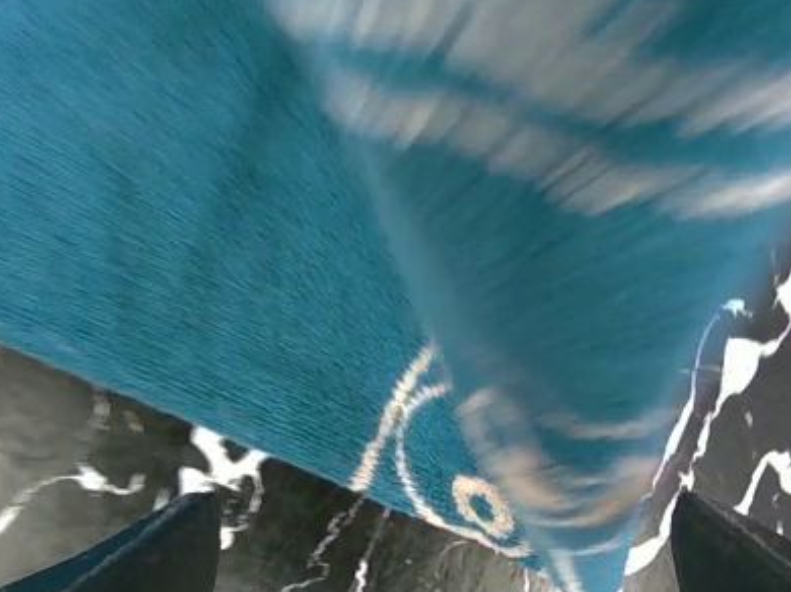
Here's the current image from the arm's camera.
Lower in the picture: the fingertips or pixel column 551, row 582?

Pixel column 551, row 582

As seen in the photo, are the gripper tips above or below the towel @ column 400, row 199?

Below

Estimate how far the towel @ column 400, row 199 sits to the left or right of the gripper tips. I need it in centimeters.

Left by 1.2 cm

